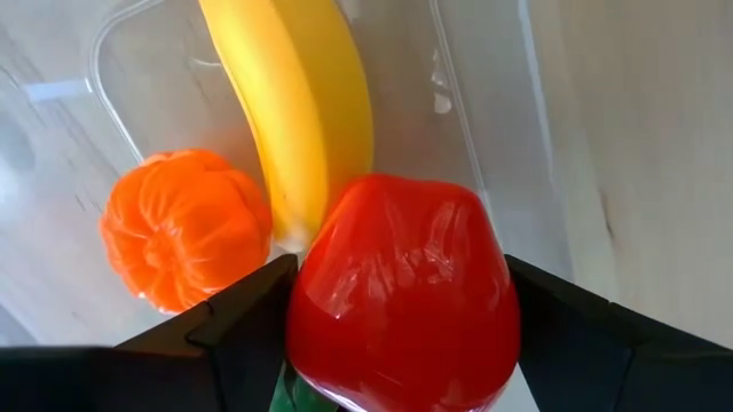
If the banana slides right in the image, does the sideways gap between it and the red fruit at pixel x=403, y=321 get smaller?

yes

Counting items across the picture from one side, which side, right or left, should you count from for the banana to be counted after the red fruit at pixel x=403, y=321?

right

